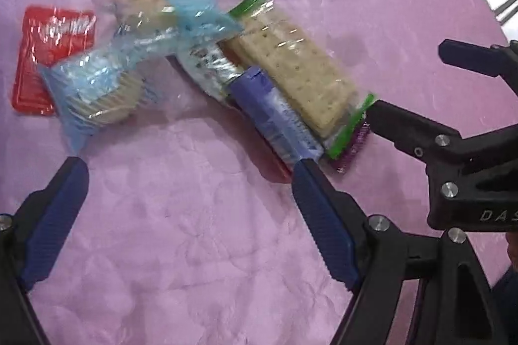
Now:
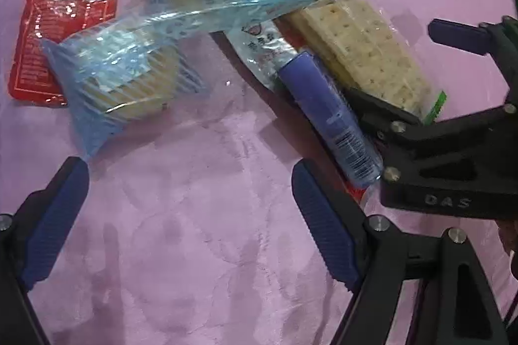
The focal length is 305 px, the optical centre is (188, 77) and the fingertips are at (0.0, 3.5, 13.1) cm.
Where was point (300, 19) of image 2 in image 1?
[236, 43]
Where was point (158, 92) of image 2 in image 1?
[125, 103]
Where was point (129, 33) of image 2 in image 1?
[102, 58]
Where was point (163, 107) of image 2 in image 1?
[130, 114]
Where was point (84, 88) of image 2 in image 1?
[71, 101]
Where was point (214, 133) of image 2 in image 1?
[170, 132]
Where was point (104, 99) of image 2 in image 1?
[86, 109]
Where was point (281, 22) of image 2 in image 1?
[223, 45]
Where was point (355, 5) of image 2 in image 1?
[286, 28]
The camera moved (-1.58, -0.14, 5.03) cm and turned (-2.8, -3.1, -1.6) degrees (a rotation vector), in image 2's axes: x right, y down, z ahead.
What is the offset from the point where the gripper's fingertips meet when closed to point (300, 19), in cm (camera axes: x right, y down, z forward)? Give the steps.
In image 1: (236, 43)
Lens distortion: too large to triangulate
Depth by eye ≈ 16.4 cm
Right of the camera ≈ 6.4 cm
Down from the camera ≈ -3.3 cm
Offset = (right, down, depth) - fingertips = (6.4, -3.3, 16.4) - (0.0, 3.5, 13.1) = (6.4, -6.8, 3.3) cm
Is that point where the fingertips would close? no
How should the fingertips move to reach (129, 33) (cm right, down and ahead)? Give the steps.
In image 1: (102, 58)
Lens distortion: small
Corrected for the turn = (102, 58) rotated by (2.8, 3.1, 1.6) degrees = (120, 41)
Parallax in x = 120 - 129 = -9 px, too small to triangulate
Depth by eye ≈ 15.1 cm
Right of the camera = (x - centre x) * depth / focal length = (129 - 188) * 15.1 / 305 = -2.9 cm
Down from the camera = (y - centre y) * depth / focal length = (33 - 77) * 15.1 / 305 = -2.2 cm
Offset = (right, down, depth) - fingertips = (-2.9, -2.2, 15.1) - (0.0, 3.5, 13.1) = (-2.9, -5.7, 2.0) cm
Is that point where the fingertips would close? no
